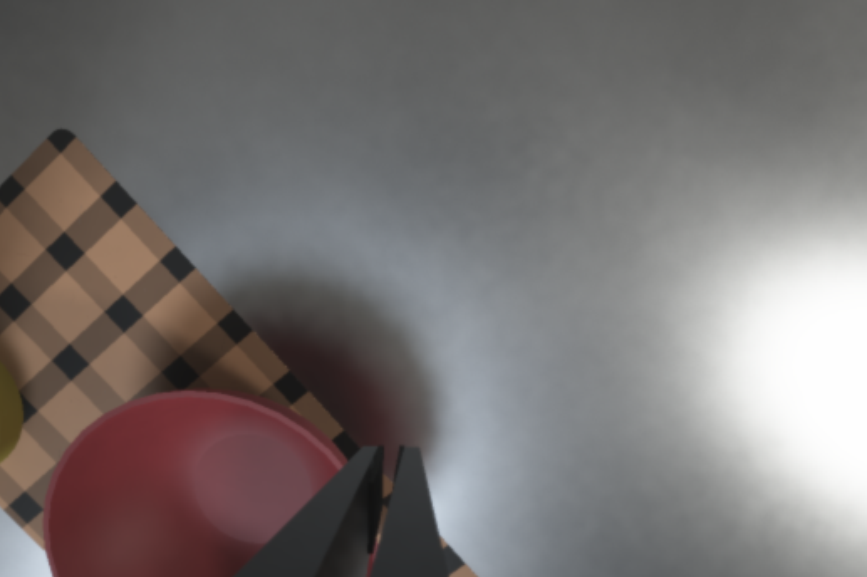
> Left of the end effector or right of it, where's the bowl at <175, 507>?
left
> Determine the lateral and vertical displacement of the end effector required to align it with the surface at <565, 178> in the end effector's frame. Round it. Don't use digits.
right by seven centimetres and up by eight centimetres
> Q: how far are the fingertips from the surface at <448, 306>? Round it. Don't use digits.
eighteen centimetres
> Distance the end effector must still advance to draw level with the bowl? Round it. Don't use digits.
twenty centimetres
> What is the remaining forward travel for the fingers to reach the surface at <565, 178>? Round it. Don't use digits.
sixteen centimetres
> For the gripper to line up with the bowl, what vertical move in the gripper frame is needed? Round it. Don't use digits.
down by eleven centimetres
